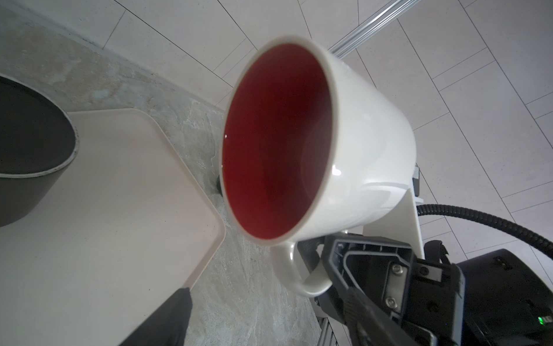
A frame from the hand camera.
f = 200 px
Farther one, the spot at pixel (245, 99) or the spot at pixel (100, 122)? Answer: spot at pixel (100, 122)
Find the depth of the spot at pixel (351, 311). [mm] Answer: 87
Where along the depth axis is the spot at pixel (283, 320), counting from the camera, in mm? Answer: 447
